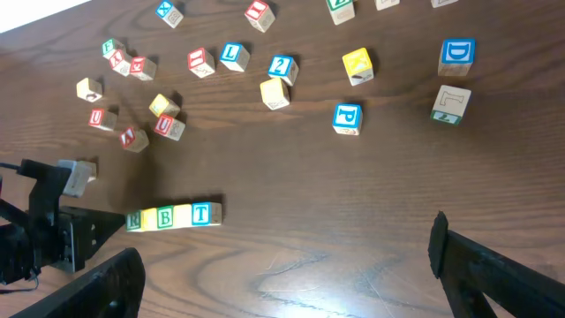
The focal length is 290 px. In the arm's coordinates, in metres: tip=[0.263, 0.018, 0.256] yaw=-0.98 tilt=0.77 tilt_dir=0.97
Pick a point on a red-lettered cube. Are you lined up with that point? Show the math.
Red-lettered cube: pixel (200, 58)
Spot straight below the gripper: (358, 246)
Gap right in the image ≈ -0.215 m
Gap up in the image ≈ 0.277 m
Image right, in the arm's axes = (cos(yaw), sin(yaw)) = (cos(-0.98), sin(-0.98)) = (0.557, -0.830)
Image up, in the arm's axes = (-sin(yaw), cos(yaw)) = (0.830, 0.557)
Move = gap right × image right + gap up × image up = -0.215 × (0.557, -0.830) + 0.277 × (0.830, 0.557) = (0.110, 0.333) m
Target = tip + move = (0.263, 0.018) + (0.110, 0.333) = (0.373, 0.351) m
Length of the move = √(0.110² + 0.333²) = 0.351 m
Lined up (within 0.02 m)? 0.351 ≥ 0.02, so no
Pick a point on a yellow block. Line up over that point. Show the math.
Yellow block: pixel (356, 60)
Spot straight below the gripper: (358, 246)
Gap right in the image ≈ 0.016 m
Gap up in the image ≈ 0.220 m
Image right, in the arm's axes = (cos(yaw), sin(yaw)) = (cos(-0.98), sin(-0.98)) = (0.557, -0.830)
Image up, in the arm's axes = (-sin(yaw), cos(yaw)) = (0.830, 0.557)
Move = gap right × image right + gap up × image up = 0.016 × (0.557, -0.830) + 0.220 × (0.830, 0.557) = (0.192, 0.109) m
Target = tip + move = (0.263, 0.018) + (0.192, 0.109) = (0.455, 0.127) m
Length of the move = √(0.192² + 0.109²) = 0.221 m
Lined up before the move (within 0.02 m)? 0.221 ≥ 0.02, so no
